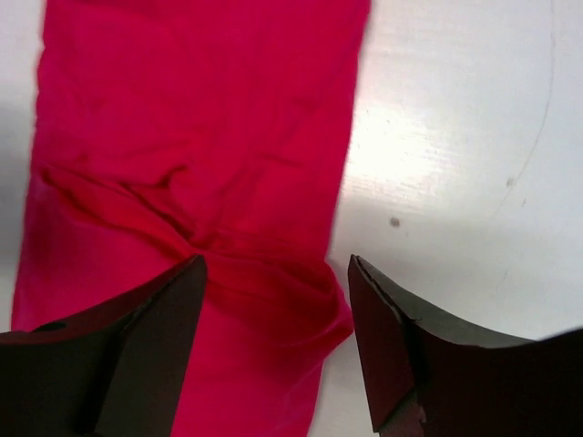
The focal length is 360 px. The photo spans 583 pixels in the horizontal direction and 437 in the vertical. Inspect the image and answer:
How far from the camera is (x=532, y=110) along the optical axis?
0.213 m

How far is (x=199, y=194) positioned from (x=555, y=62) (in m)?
0.229

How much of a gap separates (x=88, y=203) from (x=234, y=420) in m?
0.188

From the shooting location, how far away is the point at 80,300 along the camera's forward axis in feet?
0.870

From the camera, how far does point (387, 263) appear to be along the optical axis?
0.238 metres

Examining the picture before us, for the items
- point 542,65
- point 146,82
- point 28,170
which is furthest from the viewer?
point 28,170

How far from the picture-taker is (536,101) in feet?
0.698

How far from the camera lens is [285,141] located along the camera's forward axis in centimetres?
22.9

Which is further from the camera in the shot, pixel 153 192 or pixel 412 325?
pixel 153 192

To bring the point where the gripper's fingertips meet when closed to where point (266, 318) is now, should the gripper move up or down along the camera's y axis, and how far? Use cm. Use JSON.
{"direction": "down", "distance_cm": 4.4}

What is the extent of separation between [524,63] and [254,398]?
10.95 inches

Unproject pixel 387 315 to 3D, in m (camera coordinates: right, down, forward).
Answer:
(0.024, 0.023, 0.091)

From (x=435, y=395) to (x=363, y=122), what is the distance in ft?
0.646

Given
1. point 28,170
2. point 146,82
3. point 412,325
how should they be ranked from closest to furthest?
point 412,325 < point 146,82 < point 28,170

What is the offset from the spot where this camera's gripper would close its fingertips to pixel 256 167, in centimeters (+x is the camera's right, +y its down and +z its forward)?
(-1.6, -5.2, 8.0)

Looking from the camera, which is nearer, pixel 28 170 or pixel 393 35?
pixel 393 35

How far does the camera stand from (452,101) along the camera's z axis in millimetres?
221

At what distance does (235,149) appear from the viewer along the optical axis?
0.229 m

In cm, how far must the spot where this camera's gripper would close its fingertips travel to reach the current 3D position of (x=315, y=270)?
7.8

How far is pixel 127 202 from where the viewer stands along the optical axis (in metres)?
0.246

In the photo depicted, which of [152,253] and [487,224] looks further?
[152,253]

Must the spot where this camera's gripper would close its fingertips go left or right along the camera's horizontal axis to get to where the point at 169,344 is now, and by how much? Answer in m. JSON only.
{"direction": "left", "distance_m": 0.030}

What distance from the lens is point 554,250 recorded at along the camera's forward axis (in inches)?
8.59

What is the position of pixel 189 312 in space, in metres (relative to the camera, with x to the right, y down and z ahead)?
(-0.036, 0.031, 0.126)

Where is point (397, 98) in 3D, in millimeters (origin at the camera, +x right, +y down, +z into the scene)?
(68, -80, 227)

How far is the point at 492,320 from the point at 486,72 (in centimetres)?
15.6

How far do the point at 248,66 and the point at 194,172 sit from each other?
0.254 ft
